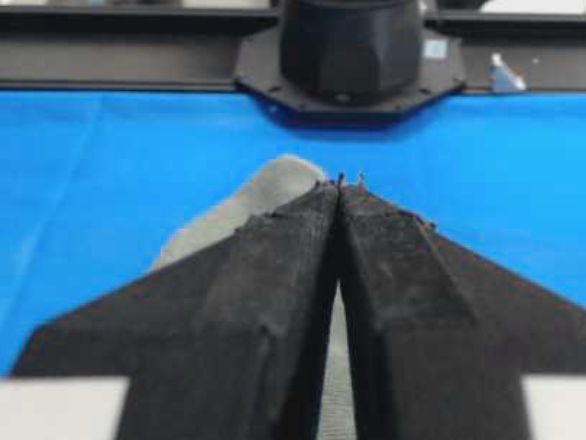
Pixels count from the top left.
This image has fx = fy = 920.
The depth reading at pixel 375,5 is 69.7 centimeters.
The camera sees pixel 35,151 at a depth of 72.1 centimeters.
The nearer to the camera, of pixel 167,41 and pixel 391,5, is pixel 391,5.
